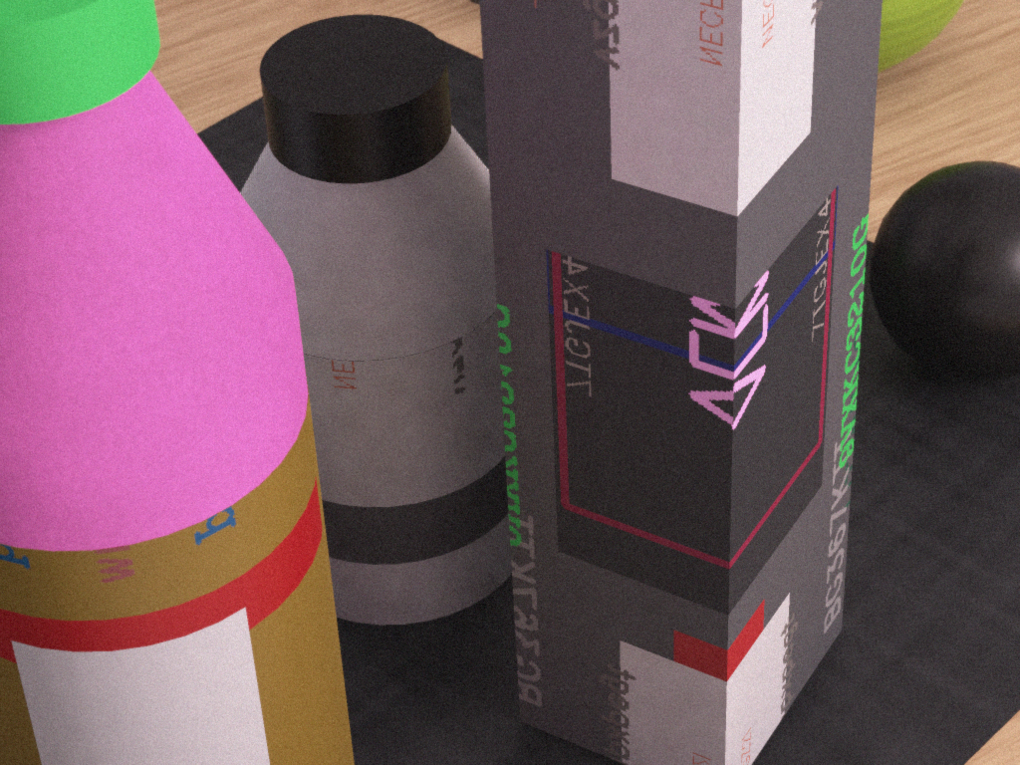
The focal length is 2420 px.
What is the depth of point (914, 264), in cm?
45.5
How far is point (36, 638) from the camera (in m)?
0.313
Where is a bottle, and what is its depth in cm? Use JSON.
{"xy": [389, 313], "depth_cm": 38.8}
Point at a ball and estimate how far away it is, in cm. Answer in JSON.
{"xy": [953, 271], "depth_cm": 45.0}
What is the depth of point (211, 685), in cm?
32.3
